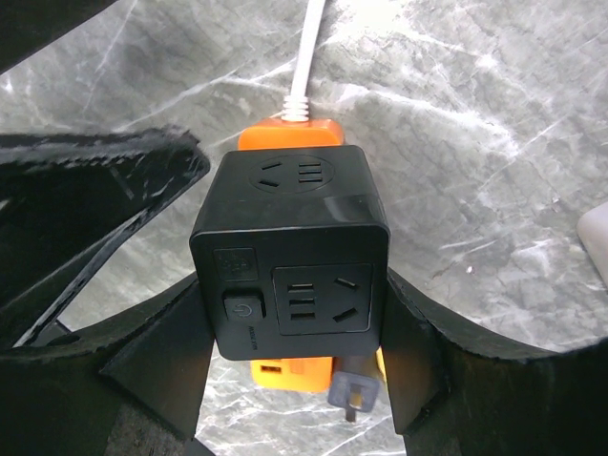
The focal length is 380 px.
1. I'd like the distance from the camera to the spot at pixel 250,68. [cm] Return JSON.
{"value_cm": 19.3}
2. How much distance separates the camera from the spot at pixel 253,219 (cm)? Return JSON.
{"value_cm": 11.2}
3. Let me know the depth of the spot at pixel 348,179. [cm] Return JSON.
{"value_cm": 13.0}
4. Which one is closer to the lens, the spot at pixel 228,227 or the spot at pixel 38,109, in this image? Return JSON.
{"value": "spot at pixel 228,227"}
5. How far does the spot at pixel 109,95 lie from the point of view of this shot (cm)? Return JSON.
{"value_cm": 20.9}
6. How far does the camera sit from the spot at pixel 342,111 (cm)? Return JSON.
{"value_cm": 19.5}
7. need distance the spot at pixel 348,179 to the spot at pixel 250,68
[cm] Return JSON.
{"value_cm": 10.1}
